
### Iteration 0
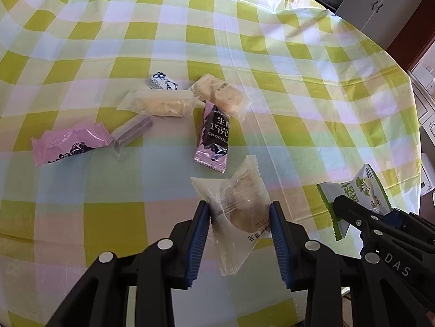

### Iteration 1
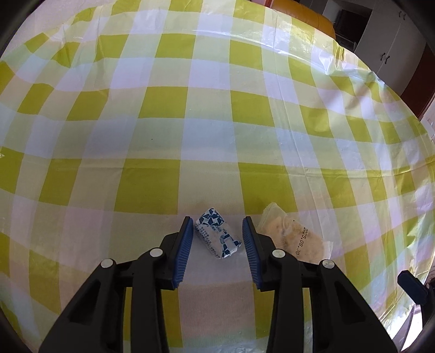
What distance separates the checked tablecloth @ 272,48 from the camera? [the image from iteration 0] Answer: 38.2 centimetres from the camera.
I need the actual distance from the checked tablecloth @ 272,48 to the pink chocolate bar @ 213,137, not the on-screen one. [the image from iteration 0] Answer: 30.4 centimetres or so.
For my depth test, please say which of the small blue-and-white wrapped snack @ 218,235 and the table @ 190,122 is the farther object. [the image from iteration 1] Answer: It would be the table.
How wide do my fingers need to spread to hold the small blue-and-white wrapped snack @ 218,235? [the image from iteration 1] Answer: Around 2.1 centimetres, I'd say.
